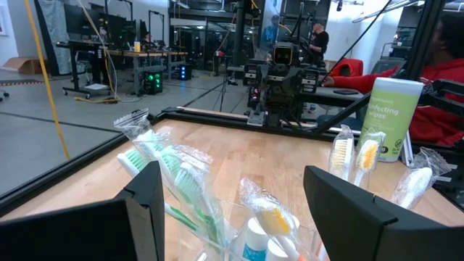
Say the move that gets the fingers lined up with the white cap at [257, 235]. (in millimetres) Answer in a sentence. Shift 11 millimeters right and 106 millimeters down.
In gripper-forward terms, how far away is the toothbrush at [370, 148] from the tips? (in millimetres) Tell me briefly. The toothbrush at [370, 148]: 115 millimeters.
Compute the distance along the gripper's forward axis from the finger tips to the white cap at [257, 235]. (in millimetres) Tell me briefly. Close to 72 millimeters.
How far is the wrapper at [417, 172] from the end of the gripper fingers? (in millimetres) Answer in a sentence. The wrapper at [417, 172] is 191 millimeters away.
The toothbrush at [370, 148], left of the hand or right of it? Tell me briefly. Right, judging by the image.
